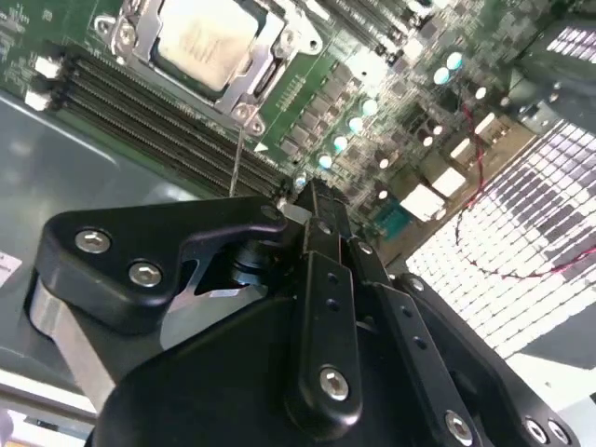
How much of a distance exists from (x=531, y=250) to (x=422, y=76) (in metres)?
0.108

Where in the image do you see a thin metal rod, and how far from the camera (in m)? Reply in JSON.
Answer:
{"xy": [237, 164], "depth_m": 0.228}

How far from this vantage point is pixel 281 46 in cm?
19.1

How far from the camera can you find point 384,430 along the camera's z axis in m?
0.065

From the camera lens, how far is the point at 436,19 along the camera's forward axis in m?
0.185

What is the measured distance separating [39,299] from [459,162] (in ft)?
0.697

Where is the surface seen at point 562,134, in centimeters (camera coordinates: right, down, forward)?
(12.9, -4.2, 17.6)

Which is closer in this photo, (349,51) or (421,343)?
(421,343)

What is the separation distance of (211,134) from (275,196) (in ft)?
0.181

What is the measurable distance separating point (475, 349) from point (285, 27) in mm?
170

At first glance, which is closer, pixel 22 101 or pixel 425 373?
pixel 425 373

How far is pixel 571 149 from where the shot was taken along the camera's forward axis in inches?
6.63

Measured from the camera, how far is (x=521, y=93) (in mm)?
204

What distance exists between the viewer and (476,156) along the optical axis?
0.215 metres

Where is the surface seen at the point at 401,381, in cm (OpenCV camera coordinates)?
(2.1, 3.2, 7.4)

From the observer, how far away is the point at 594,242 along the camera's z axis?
0.139m

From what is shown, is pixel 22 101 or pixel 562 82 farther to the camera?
pixel 22 101

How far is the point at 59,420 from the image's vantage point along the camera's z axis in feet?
0.397
